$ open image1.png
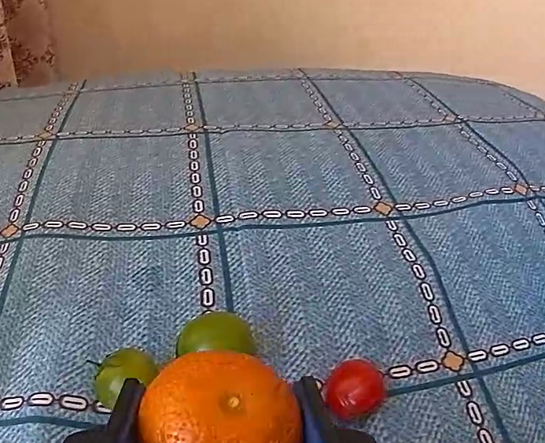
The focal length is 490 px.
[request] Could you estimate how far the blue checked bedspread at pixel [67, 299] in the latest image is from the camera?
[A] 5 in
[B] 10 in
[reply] [B]
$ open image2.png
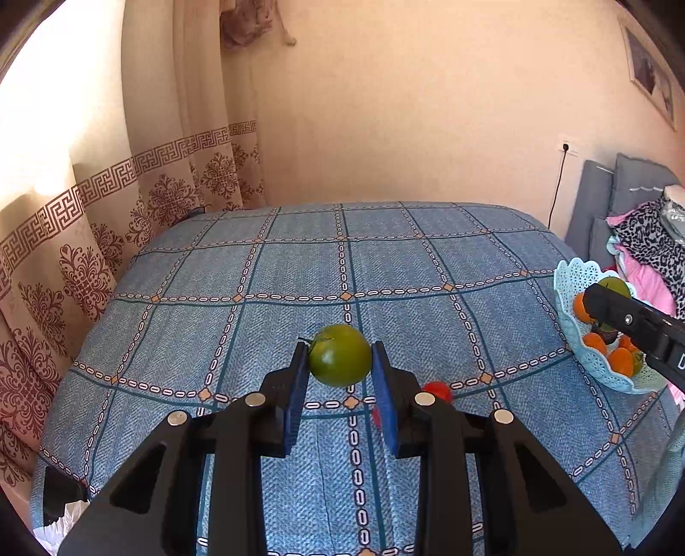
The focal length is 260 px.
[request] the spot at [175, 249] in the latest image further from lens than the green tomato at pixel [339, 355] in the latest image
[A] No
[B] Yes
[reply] [B]
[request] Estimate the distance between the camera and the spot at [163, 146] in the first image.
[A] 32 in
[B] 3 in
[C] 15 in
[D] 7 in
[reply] [C]
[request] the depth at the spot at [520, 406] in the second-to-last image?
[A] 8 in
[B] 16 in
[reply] [A]
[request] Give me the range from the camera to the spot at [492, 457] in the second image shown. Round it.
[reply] 2 in
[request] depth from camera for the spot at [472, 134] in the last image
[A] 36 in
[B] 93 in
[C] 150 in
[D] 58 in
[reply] [A]
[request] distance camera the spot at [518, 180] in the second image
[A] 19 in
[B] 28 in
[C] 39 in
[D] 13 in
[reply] [C]
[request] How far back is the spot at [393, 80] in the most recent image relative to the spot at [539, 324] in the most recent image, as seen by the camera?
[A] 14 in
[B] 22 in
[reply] [B]
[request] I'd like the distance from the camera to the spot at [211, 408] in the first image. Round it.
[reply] 4 in
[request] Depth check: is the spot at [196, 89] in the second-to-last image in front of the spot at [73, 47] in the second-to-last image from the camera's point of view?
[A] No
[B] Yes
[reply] [B]
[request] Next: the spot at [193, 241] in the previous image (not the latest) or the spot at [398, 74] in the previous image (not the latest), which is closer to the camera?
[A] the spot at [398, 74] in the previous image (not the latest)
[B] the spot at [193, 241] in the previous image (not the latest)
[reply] [B]
